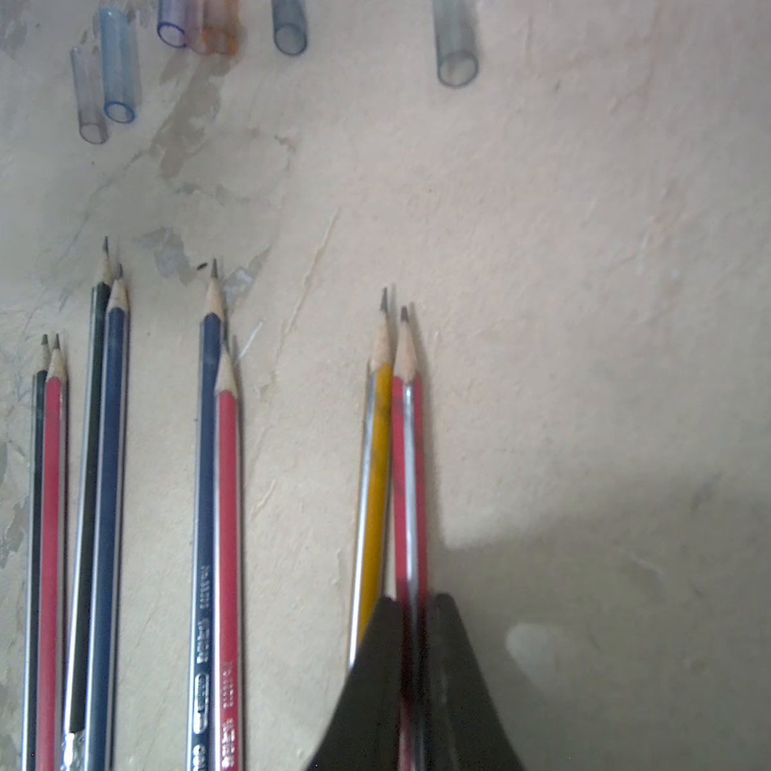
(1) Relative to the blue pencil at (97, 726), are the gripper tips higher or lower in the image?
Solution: higher
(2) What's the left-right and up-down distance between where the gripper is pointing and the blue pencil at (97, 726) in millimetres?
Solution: 107 to the left; 74 down
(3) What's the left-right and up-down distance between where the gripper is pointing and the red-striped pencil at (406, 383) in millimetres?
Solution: 3 to the left; 41 up
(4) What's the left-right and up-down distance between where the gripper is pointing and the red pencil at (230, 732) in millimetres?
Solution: 50 to the left; 44 down
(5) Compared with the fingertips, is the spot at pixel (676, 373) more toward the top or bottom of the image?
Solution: top
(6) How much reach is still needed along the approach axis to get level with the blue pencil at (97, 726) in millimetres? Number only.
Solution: 19
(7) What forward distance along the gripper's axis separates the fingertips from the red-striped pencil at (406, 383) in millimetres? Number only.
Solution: 30
